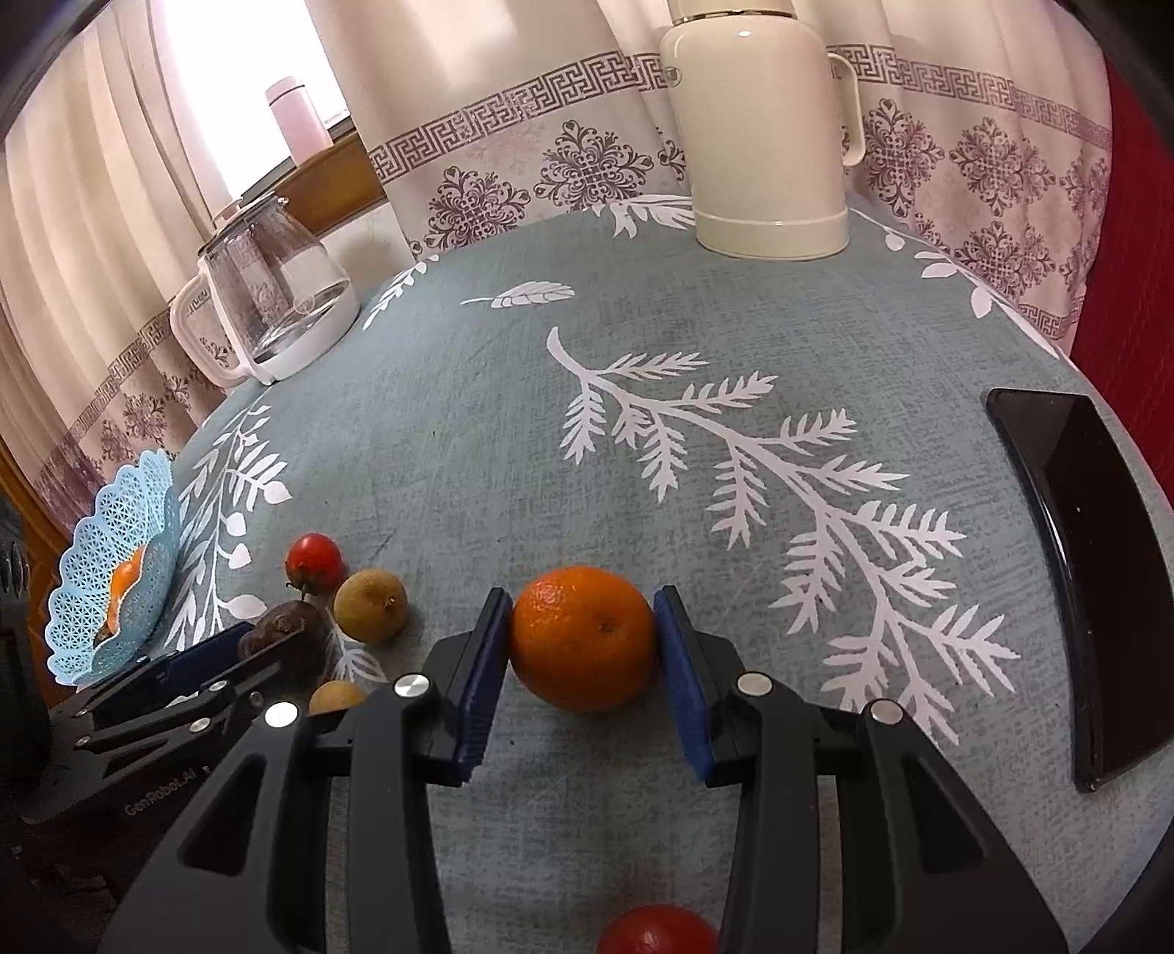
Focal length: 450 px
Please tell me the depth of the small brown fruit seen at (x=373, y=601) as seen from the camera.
Around 14.1 cm.

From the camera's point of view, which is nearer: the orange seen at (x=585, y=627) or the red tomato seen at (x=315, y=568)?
The orange.

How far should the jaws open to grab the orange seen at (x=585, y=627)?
Around 3.6 cm.

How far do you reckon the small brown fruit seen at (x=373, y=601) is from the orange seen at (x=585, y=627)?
Around 8.3 cm.

